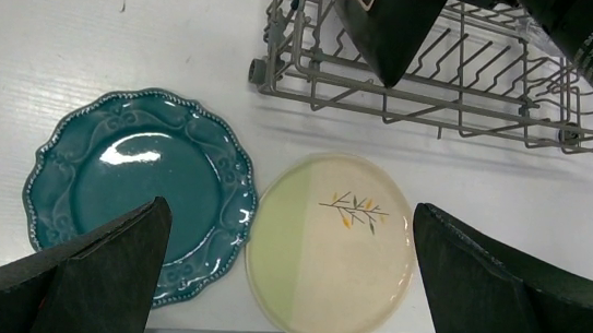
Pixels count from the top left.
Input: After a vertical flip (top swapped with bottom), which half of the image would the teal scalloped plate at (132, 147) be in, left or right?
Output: left
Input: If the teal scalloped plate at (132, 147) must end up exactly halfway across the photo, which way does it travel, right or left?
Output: right
